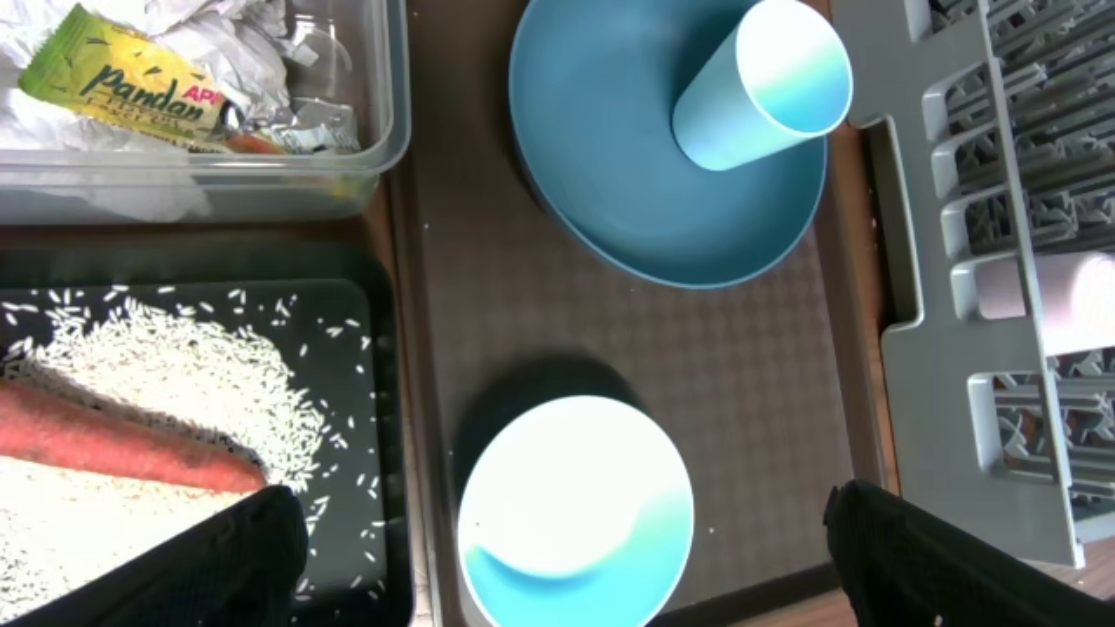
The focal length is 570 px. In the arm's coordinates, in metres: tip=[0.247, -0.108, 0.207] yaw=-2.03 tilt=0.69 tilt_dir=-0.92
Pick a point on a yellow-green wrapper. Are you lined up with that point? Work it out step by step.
Yellow-green wrapper: at (129, 87)
Going straight down, the gripper lands at: (416, 437)
Gap right in the picture: about -0.134 m
Gap up in the picture: about 0.154 m
Picture right, in the arm's axes = (cos(yaw), sin(yaw)) = (cos(-2.03), sin(-2.03)) = (-0.443, -0.896)
Picture up, in the arm's axes = (-sin(yaw), cos(yaw)) = (0.896, -0.443)
Move = gap right * picture right + gap up * picture up = -0.134 * (-0.443, -0.896) + 0.154 * (0.896, -0.443) = (0.197, 0.052) m
Target = tip + move = (0.247, -0.108) + (0.197, 0.052) = (0.444, -0.056) m
Distance to move = sqrt(0.197^2 + 0.052^2) = 0.204 m
Lined up (within 0.02 m)? 0.204 >= 0.02, so no
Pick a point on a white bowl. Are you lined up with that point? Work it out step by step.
White bowl: at (575, 512)
Going straight down, the gripper lands at: (416, 437)
Gap right in the picture: about 0.087 m
Gap up in the picture: about -0.041 m
Picture right, in the arm's axes = (cos(yaw), sin(yaw)) = (cos(-2.03), sin(-2.03)) = (-0.443, -0.896)
Picture up, in the arm's axes = (-sin(yaw), cos(yaw)) = (0.896, -0.443)
Move = gap right * picture right + gap up * picture up = 0.087 * (-0.443, -0.896) + (-0.041) * (0.896, -0.443) = (-0.075, -0.060) m
Target = tip + move = (0.247, -0.108) + (-0.075, -0.060) = (0.172, -0.168) m
Distance to move = sqrt((-0.075)^2 + (-0.060)^2) = 0.096 m
Lined up (within 0.02 m)? 0.096 >= 0.02, so no
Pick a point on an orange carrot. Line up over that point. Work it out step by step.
Orange carrot: at (121, 443)
Going straight down, the gripper lands at: (416, 437)
Gap right in the picture: about -0.122 m
Gap up in the picture: about 0.000 m
Picture right, in the arm's axes = (cos(yaw), sin(yaw)) = (cos(-2.03), sin(-2.03)) = (-0.443, -0.896)
Picture up, in the arm's axes = (-sin(yaw), cos(yaw)) = (0.896, -0.443)
Move = gap right * picture right + gap up * picture up = -0.122 * (-0.443, -0.896) + 0.000 * (0.896, -0.443) = (0.054, 0.109) m
Target = tip + move = (0.247, -0.108) + (0.054, 0.109) = (0.301, 0.001) m
Distance to move = sqrt(0.054^2 + 0.109^2) = 0.122 m
Lined up to begin with (within 0.02 m)? 0.122 >= 0.02, so no
